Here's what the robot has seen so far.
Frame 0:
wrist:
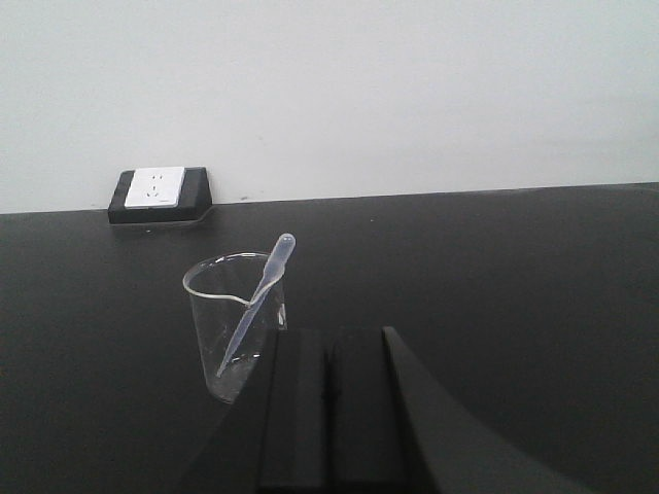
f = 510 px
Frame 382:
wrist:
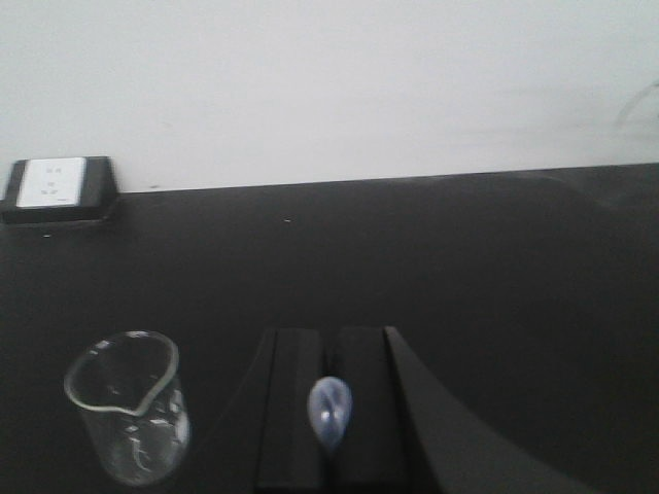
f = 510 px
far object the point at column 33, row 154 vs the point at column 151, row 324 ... the point at column 33, row 154
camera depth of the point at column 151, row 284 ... 61.5 centimetres
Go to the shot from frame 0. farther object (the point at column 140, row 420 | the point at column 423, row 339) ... the point at column 423, row 339
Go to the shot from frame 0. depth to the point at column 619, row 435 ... 31.7 centimetres
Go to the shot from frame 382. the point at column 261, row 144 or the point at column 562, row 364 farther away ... the point at column 261, row 144
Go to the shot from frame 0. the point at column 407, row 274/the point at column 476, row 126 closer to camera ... the point at column 407, row 274
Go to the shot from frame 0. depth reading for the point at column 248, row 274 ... 41.4 centimetres
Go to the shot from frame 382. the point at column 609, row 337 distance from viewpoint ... 50.0 centimetres
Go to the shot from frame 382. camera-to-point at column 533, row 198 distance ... 76.3 centimetres
